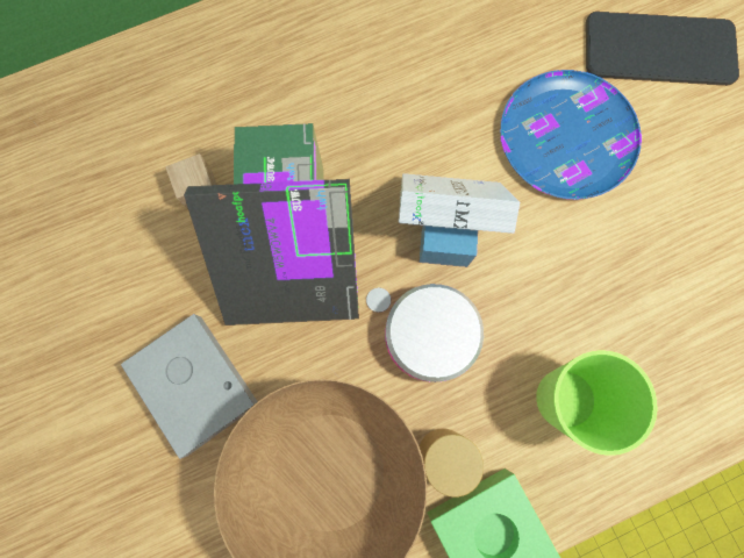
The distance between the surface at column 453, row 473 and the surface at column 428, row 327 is 11.9 cm.
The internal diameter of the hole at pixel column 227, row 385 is 0.7 cm.
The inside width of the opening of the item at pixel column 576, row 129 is 13.3 cm.
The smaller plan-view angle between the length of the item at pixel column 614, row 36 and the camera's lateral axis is 4 degrees.
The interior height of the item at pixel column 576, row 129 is 1.1 cm.
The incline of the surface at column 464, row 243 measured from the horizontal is 0 degrees.
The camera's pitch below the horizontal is 78 degrees.
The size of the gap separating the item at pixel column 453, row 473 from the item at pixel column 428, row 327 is 4.1 cm.
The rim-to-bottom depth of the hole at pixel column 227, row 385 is 0.9 cm.
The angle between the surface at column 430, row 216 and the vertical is 58 degrees.
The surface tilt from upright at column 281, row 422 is 41 degrees.
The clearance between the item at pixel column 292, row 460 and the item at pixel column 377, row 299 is 8.2 cm.
